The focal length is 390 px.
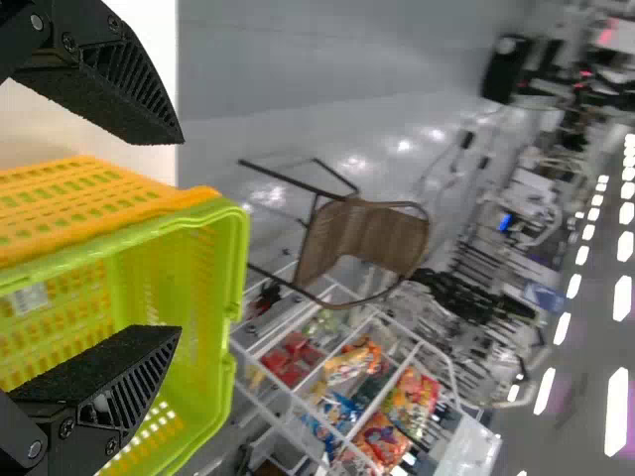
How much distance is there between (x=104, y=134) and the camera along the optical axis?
16.85 inches

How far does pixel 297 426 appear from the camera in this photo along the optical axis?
1700 millimetres

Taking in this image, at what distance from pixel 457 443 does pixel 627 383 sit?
3.82 meters

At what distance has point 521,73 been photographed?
3608 millimetres

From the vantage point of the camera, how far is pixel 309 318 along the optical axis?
6.829 ft

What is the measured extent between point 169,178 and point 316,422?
4.627 ft

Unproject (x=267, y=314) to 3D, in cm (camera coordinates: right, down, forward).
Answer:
(-31.5, 51.6, 249.4)

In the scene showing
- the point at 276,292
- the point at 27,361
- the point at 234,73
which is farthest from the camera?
the point at 276,292

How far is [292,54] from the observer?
63.32 inches

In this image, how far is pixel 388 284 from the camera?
4.25 metres

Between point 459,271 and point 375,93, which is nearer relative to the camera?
point 375,93

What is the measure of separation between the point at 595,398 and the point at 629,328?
1.03m

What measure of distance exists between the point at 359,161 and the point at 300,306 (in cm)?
106.3

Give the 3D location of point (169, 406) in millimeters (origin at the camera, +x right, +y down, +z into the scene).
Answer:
(-195, 228, 513)

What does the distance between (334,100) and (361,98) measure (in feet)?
0.88

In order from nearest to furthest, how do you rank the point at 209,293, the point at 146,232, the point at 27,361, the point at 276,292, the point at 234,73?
the point at 146,232 < the point at 209,293 < the point at 27,361 < the point at 234,73 < the point at 276,292

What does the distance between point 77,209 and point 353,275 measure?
3.27 meters

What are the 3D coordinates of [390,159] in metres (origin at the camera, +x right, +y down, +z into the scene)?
(0.553, -0.564, 2.925)

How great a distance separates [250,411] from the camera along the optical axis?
304.7 cm

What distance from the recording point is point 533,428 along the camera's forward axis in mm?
6393

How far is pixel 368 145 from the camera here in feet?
8.32

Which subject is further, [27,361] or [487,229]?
[487,229]

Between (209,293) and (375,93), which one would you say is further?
(375,93)
